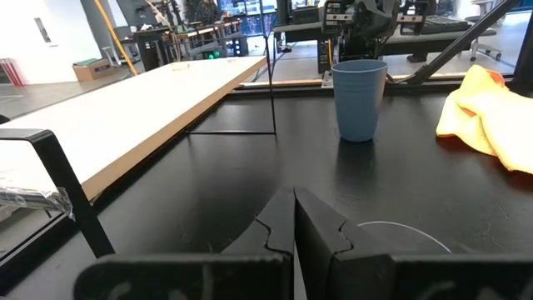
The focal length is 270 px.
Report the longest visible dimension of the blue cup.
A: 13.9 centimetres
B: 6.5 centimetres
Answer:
A
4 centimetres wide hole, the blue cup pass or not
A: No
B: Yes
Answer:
A
